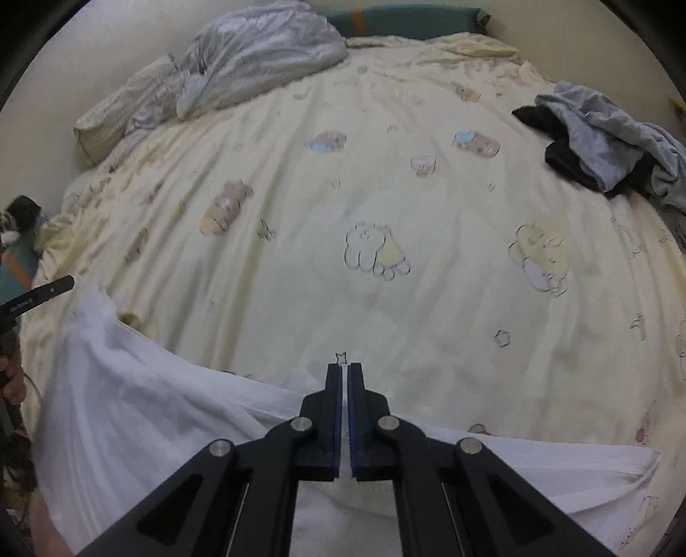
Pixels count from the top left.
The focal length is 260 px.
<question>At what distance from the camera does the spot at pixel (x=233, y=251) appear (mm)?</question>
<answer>~203 millimeters</answer>
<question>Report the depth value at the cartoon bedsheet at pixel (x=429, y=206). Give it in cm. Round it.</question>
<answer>~18 centimeters</answer>
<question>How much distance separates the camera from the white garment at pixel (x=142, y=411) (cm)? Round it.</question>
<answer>~13 centimeters</answer>
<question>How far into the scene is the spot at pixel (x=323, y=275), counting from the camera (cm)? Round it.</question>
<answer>~17 centimeters</answer>
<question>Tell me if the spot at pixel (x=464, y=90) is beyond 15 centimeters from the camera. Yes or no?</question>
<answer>yes</answer>
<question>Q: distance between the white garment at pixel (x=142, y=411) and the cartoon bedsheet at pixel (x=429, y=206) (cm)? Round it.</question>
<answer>~26 centimeters</answer>
